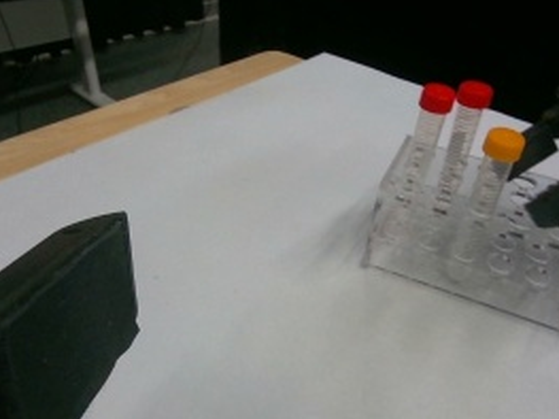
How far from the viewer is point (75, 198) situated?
385mm

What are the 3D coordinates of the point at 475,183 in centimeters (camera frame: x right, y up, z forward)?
(12.1, 1.6, 27.8)

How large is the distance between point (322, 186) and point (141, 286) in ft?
0.593

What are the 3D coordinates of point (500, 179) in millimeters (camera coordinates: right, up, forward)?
(130, 18, 262)

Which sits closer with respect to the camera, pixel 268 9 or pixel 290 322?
pixel 290 322

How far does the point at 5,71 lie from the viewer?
6.666 ft

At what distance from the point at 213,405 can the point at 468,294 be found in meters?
0.183

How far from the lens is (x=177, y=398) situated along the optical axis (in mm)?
251

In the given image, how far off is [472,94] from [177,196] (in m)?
0.241

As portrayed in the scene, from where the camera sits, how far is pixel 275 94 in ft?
1.837

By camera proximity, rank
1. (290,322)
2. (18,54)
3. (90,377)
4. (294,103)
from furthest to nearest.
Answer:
1. (18,54)
2. (294,103)
3. (290,322)
4. (90,377)

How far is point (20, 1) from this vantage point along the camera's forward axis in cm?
154.8

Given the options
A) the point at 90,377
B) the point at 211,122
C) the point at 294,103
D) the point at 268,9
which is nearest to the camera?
the point at 90,377

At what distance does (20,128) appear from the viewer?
166.9 cm

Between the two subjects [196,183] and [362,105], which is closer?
[196,183]

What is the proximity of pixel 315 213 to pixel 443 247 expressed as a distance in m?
0.118

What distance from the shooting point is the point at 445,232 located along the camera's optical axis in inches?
11.47

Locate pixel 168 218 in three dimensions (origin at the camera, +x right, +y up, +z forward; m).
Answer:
(-0.086, -0.007, 0.371)

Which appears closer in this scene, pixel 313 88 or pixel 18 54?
pixel 313 88

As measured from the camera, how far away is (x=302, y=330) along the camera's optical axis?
290 millimetres

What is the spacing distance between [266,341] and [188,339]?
4.7cm

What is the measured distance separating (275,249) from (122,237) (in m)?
0.263

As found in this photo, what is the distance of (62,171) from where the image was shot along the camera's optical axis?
41.4 centimetres
